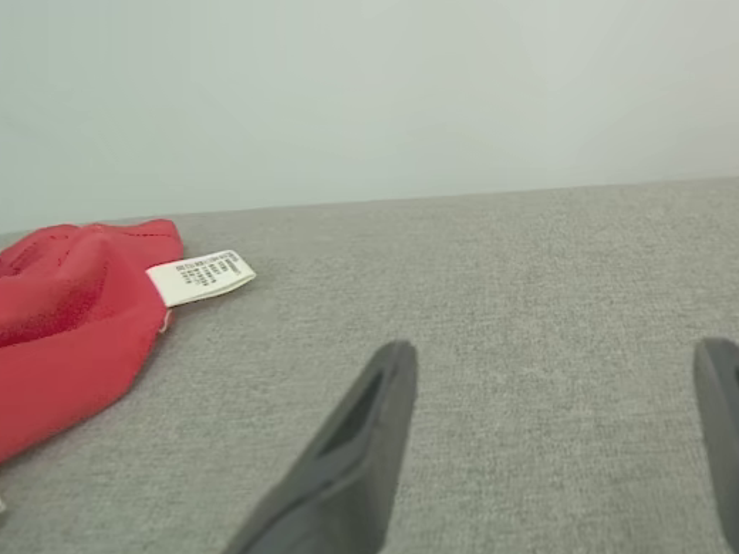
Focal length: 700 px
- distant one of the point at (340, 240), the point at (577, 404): The point at (340, 240)
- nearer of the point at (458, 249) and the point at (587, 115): The point at (458, 249)
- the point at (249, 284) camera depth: 29.1cm
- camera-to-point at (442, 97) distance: 49.7cm
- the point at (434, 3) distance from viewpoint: 47.2cm
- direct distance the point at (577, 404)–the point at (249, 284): 15.1cm
